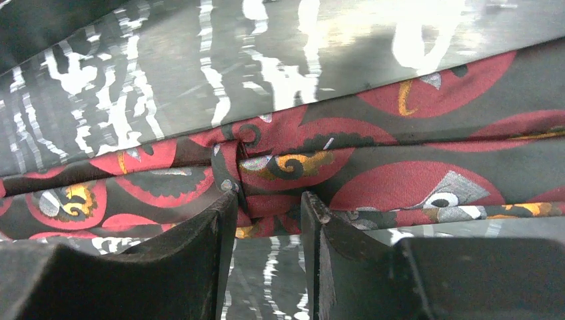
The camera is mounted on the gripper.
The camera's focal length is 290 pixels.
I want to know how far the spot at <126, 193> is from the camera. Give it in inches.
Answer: 7.1
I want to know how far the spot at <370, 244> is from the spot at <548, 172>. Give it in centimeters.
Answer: 9.9
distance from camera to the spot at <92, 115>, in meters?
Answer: 0.173
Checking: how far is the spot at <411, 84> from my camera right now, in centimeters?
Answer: 12.6
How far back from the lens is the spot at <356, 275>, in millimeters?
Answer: 48
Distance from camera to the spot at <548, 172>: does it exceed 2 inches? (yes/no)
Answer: yes
